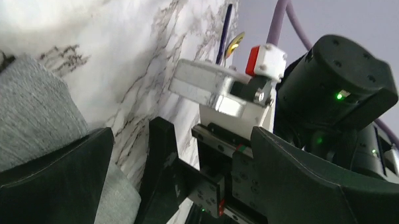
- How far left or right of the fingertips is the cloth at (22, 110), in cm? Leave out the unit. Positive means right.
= -5.4
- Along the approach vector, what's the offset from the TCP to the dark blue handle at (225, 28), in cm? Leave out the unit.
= 31.3
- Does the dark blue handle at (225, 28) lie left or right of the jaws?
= right
